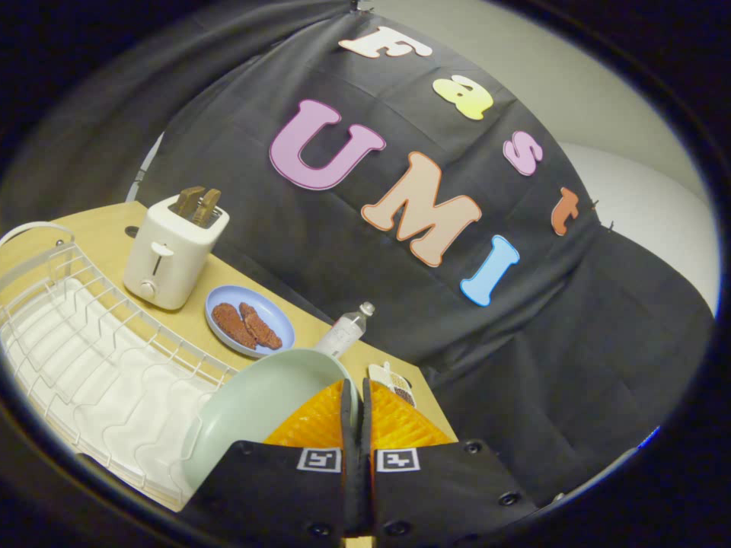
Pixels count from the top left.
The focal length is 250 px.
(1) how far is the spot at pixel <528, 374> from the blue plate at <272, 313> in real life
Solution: 109.5 cm
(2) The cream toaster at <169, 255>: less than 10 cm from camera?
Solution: no
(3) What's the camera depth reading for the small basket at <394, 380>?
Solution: 62.8 cm
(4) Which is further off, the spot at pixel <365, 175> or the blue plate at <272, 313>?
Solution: the spot at pixel <365, 175>
